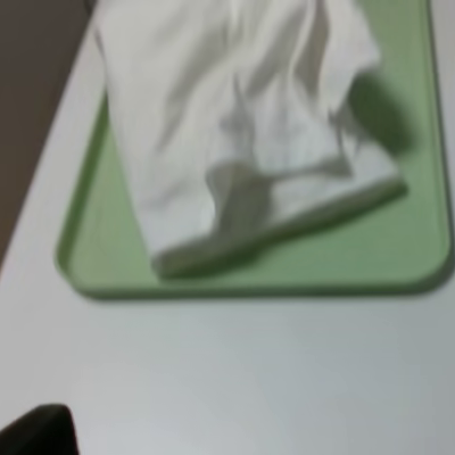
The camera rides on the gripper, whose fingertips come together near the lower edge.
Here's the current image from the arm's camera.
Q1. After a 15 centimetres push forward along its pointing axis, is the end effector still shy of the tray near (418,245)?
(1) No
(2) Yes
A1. 2

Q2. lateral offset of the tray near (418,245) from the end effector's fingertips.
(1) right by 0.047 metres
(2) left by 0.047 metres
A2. 1

